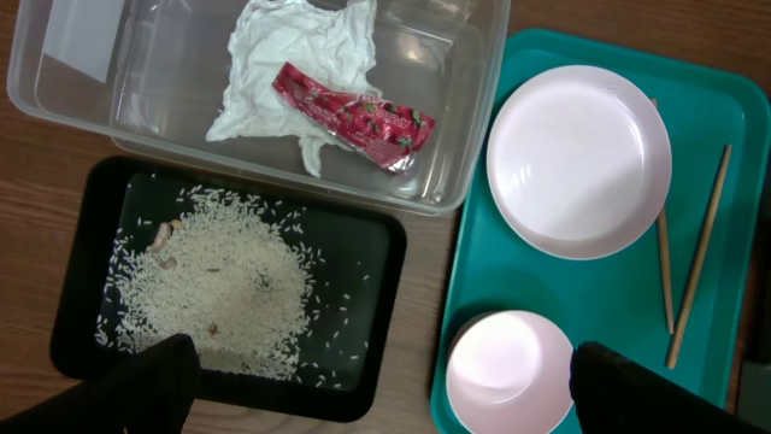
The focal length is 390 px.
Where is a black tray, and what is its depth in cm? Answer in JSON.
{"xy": [359, 236], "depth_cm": 37.5}
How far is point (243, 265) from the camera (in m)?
0.364
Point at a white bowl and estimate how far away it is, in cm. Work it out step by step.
Location: (580, 152)
Edge pixels: (579, 66), (579, 258)
Size in the image = 258 − 66 = 192 px
Actual size ≈ 18.5 cm
Depth = focal length × actual size ÷ size in the image = 390 × 18.5 ÷ 192 = 37.6 cm
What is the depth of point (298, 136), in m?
0.339
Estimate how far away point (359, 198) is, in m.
0.370
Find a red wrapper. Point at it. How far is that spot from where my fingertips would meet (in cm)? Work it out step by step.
Where the fingertips would meet: pixel (383, 357), depth ≈ 9.5 cm
Red wrapper: pixel (383, 128), depth ≈ 33.7 cm
Ahead = object depth − fingertip depth = 33.7 − 9.5 = 24.2 cm
Right of the fingertips ≈ -0.2 cm
Down from the fingertips ≈ -11.1 cm
Straight-line distance = √(ahead² + right² + down²) = √(24.2² + (-0.2)² + (-11.1)²) = 26.6 cm
